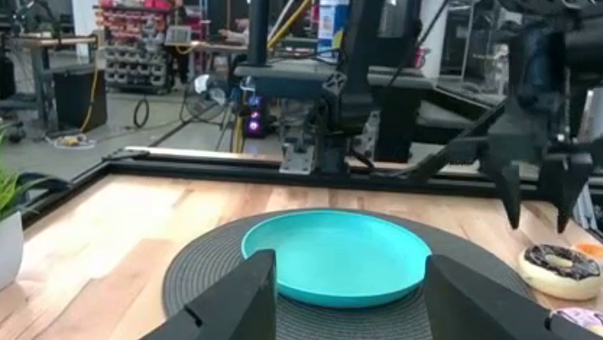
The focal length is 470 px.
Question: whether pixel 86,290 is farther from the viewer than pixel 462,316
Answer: Yes

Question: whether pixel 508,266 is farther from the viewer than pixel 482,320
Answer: Yes

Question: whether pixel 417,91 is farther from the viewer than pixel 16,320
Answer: Yes

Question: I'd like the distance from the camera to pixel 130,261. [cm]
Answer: 52.7 cm

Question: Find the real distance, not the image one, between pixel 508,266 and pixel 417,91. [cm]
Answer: 70.8 cm

